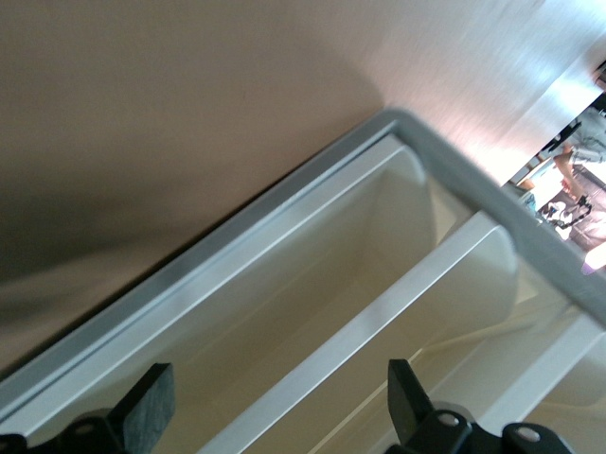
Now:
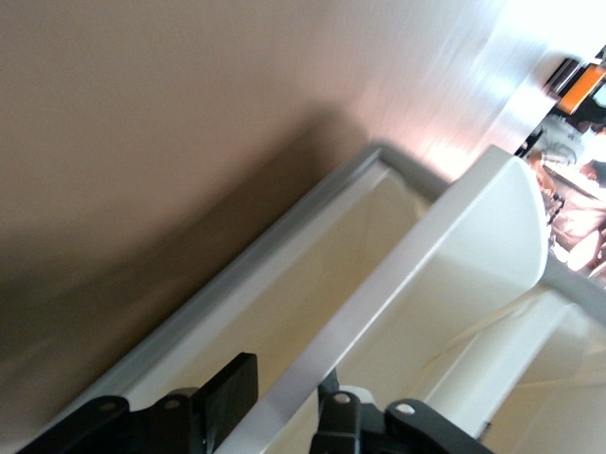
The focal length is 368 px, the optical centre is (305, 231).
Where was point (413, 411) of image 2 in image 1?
on the gripper
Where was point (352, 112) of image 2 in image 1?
[367, 69]
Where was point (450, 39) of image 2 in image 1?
out of view
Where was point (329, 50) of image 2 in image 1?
out of view
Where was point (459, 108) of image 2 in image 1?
[496, 84]
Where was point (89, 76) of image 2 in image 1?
out of view
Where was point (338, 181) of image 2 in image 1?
[342, 152]
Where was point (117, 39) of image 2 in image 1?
out of view
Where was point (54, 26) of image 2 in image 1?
out of view
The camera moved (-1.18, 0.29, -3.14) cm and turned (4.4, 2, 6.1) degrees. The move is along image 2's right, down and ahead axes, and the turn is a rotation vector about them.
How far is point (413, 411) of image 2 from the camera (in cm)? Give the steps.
Match in image 1: it moves with the camera, so can't triangulate
Depth: about 10.6 cm
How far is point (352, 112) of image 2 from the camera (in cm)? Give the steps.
Match in image 1: (367, 69)
Lens distortion: small
Without the rotation = (367, 69) rotated by (-4.4, -2, -6.1) degrees = (337, 98)
Parallax in x = 337 - 352 = -15 px
Pixels from centre = 337 - 305 = 32 px
Depth = (focal length * move right - pixels from centre * move ahead) / parallax = (368 * (-1.18) - 32 * (-3.14)) / (-15) = (-434.24 - (-100.48)) / (-15) = -333.76 / (-15) = 22.3 cm
